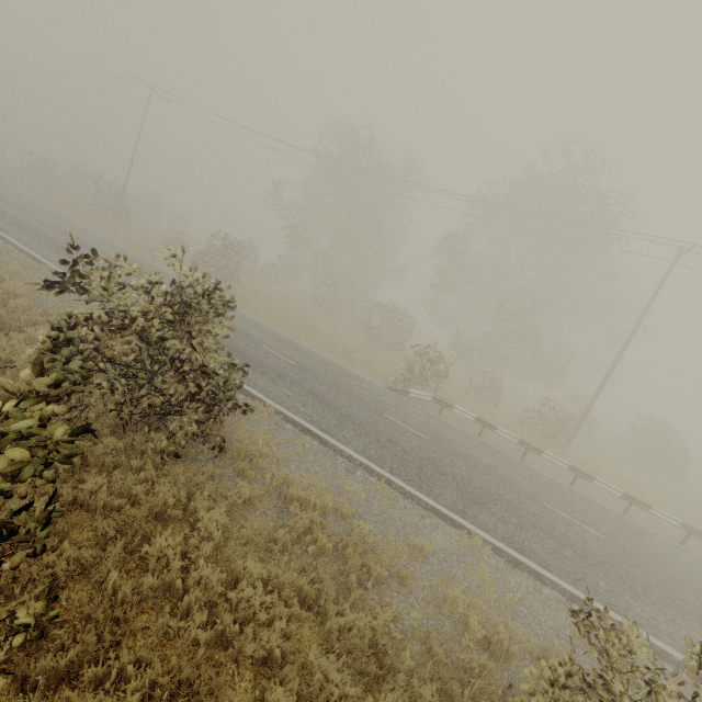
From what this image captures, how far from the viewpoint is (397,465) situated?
9781 mm

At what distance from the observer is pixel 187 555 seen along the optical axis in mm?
4695

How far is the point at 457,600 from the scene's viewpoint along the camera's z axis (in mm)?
5863

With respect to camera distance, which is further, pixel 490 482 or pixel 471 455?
pixel 471 455

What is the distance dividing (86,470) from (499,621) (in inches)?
304

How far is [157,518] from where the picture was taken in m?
5.64

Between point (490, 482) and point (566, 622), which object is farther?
point (490, 482)

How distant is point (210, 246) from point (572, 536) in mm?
25322

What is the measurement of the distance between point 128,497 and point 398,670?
4906 millimetres

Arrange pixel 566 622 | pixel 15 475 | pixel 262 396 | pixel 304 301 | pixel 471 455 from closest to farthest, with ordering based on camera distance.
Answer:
pixel 15 475 < pixel 566 622 < pixel 262 396 < pixel 471 455 < pixel 304 301

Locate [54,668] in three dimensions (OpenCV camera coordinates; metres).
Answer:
(-2.87, 3.07, 3.40)

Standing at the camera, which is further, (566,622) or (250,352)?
(250,352)

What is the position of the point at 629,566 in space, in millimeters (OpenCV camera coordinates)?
(7538, 5843, 9516)

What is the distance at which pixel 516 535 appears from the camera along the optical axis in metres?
8.80

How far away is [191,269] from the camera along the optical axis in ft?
22.3

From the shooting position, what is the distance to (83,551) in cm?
446

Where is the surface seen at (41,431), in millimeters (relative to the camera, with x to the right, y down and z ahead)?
(-2371, 617, 2686)

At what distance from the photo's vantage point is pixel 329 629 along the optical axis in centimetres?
493

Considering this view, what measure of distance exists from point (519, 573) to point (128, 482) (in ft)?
26.6

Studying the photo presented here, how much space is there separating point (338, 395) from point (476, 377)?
12748 mm

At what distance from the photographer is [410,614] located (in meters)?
5.69

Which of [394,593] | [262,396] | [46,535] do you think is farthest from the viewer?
[262,396]

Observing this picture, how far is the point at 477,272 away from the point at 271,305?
16.6 m
